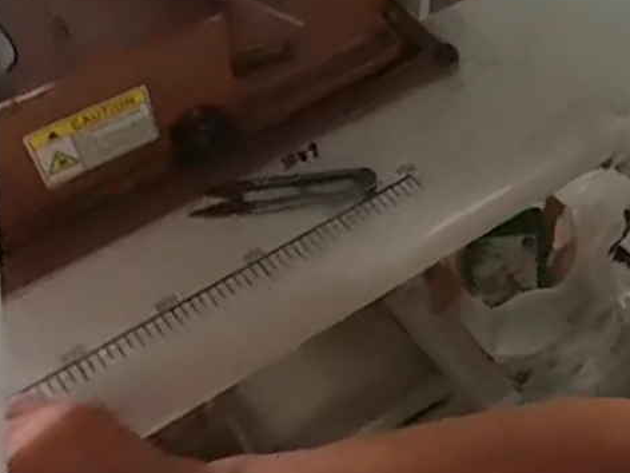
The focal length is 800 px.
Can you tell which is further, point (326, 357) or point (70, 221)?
point (326, 357)

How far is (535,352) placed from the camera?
41.16 inches

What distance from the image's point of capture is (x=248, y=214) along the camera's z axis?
0.44 m

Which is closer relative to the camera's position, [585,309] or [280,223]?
[280,223]

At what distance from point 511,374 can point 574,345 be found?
0.303 ft

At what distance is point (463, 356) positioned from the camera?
1071 millimetres

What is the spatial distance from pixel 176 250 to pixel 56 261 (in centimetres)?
6.2

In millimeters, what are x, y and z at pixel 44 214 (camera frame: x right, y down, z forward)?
(-140, -11, 420)

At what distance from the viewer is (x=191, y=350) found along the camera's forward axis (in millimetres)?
403

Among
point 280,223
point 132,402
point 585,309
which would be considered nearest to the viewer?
point 132,402

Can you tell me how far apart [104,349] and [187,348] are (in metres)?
0.04

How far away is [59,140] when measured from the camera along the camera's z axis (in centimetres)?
39.2

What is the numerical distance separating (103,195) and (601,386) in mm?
833

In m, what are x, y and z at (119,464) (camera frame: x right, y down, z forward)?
(-0.076, 0.089, 0.315)

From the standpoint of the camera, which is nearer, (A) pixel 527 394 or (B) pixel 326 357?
(A) pixel 527 394

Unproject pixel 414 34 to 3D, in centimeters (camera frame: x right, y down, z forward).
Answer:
(6.4, -12.9, 50.7)

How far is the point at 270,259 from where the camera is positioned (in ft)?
1.39

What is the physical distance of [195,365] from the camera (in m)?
0.40

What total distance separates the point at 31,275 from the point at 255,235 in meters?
0.12

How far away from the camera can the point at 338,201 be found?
1.447ft

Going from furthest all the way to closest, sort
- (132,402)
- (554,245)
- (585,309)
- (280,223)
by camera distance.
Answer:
(585,309)
(554,245)
(280,223)
(132,402)

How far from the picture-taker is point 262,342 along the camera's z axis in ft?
1.35

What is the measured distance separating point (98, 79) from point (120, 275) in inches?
3.99
